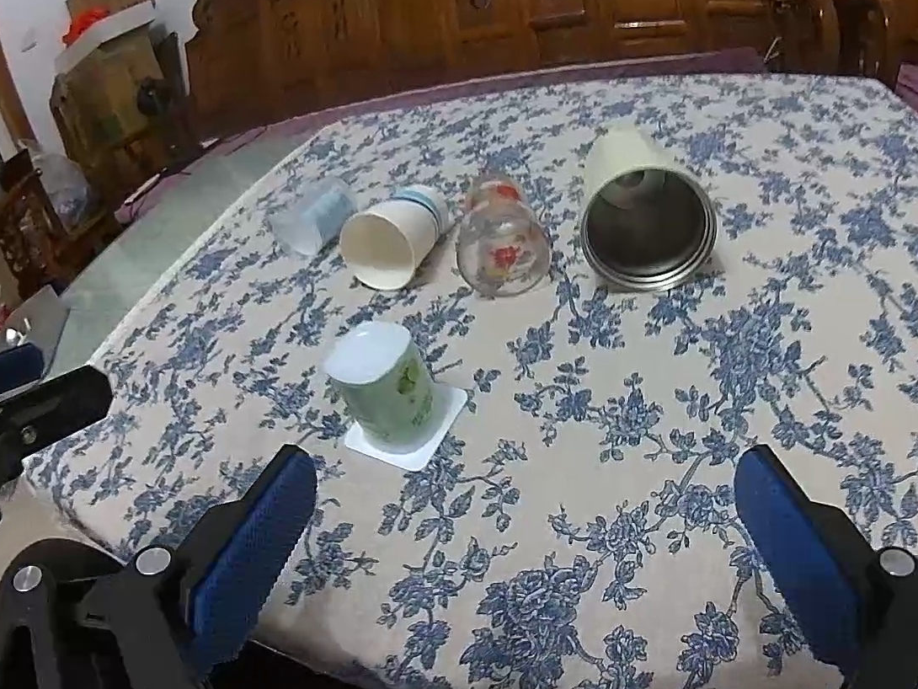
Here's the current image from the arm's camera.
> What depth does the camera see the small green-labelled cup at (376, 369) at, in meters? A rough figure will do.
0.26
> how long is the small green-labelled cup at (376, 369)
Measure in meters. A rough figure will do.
0.08
